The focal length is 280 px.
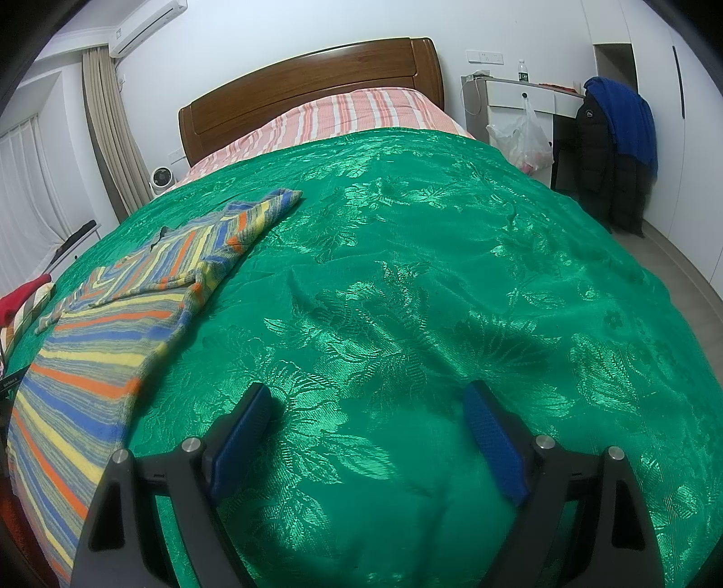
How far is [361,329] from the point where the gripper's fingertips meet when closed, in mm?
29

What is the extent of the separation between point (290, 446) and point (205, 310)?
123 millimetres

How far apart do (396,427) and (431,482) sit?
0.025m

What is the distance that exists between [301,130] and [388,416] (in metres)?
1.421

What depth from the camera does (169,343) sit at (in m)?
0.140

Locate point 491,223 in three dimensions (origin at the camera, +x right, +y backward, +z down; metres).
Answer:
(0.089, -0.177, -0.063)

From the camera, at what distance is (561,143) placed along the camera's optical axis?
3.260ft

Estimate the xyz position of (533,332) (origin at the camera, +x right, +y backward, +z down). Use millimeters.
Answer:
(71, -103, 8)

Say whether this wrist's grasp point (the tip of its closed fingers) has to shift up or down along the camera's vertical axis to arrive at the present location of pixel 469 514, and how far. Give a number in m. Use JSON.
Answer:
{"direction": "down", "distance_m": 0.028}

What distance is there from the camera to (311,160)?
1.708 ft

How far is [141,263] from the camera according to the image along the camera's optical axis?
28.6 cm

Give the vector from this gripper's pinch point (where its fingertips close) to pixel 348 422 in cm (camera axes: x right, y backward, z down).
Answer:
(-0.8, 3.0, 0.5)

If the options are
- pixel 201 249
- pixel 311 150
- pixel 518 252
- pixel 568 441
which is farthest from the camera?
pixel 311 150

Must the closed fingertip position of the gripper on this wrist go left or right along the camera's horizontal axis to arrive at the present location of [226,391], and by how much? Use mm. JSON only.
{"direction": "left", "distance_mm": 67}

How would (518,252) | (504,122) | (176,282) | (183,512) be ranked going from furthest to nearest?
(504,122) → (176,282) → (518,252) → (183,512)

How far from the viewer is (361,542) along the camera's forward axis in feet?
0.215

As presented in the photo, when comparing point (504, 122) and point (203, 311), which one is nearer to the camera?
point (203, 311)

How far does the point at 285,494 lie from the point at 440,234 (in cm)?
16.9

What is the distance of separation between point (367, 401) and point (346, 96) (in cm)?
156.7

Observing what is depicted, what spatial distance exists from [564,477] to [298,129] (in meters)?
1.496

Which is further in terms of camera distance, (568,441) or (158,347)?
(158,347)

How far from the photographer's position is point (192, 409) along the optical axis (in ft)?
0.362

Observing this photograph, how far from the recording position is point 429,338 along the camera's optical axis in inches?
4.60

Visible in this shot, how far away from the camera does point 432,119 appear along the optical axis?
97.4cm

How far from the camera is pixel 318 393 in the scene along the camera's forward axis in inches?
4.35

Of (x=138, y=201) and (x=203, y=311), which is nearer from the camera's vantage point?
(x=203, y=311)

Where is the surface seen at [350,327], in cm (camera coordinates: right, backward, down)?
(-0.7, -13.2, 0.7)
